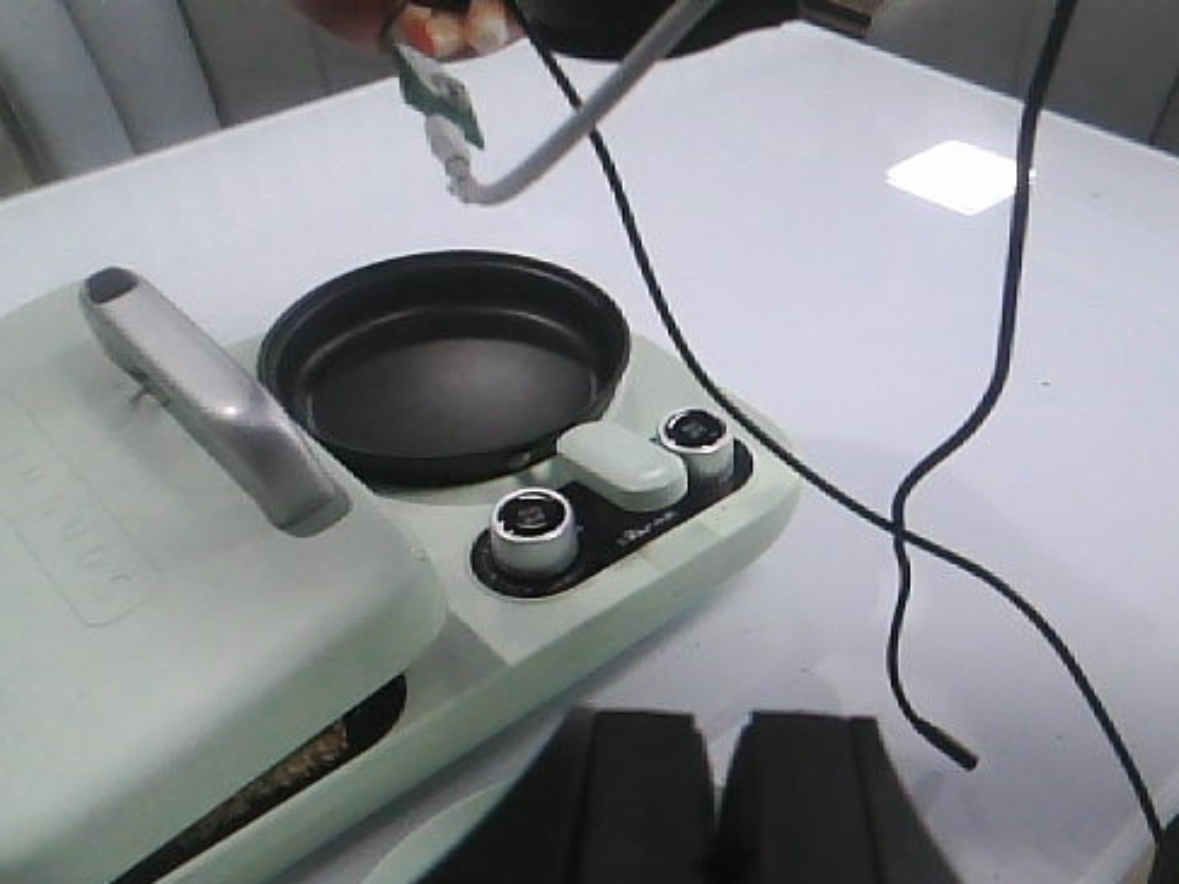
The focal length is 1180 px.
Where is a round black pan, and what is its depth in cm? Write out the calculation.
Position in the image: (439, 369)
Edges: (260, 369), (623, 369)
Apparent size = 623 - 260 = 363 px
True size ~ 16.2 cm
Depth = focal length * true size / apparent size = 1180 * 16.2 / 363 = 52.7 cm
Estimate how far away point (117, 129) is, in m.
1.23
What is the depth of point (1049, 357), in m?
0.68
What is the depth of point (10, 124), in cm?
110.9
